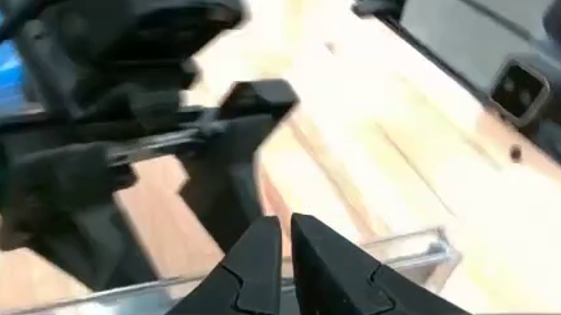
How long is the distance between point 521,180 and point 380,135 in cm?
11.3

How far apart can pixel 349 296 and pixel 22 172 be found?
107 millimetres

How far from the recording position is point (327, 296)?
7.7cm

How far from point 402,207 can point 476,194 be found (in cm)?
6.2

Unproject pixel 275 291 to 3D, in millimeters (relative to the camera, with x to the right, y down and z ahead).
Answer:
(-1, 22, 68)

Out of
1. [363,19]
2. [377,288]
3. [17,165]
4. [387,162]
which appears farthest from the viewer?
[363,19]

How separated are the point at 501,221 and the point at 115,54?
287mm

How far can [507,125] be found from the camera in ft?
1.291

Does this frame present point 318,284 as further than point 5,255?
No

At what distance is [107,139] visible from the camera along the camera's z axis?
0.524 feet

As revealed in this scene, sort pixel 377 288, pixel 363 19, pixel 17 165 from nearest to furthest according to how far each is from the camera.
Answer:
pixel 377 288 → pixel 17 165 → pixel 363 19

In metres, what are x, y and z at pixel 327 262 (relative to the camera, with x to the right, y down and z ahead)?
(0.008, 0.019, 0.078)

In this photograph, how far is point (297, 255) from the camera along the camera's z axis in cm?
9.9

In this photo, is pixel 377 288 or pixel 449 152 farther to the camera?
pixel 449 152

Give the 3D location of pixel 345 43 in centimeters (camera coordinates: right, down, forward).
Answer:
(7.3, -13.1, 48.1)

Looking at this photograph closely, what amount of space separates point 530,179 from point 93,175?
336 millimetres

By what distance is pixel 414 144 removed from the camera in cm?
36.4

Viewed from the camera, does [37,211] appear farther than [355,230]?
No

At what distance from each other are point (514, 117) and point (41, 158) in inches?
14.46

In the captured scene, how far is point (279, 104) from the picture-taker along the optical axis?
206 millimetres

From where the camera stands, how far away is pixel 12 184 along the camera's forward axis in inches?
4.80

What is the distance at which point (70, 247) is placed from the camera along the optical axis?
0.147 m

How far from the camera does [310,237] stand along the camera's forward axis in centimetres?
9.0
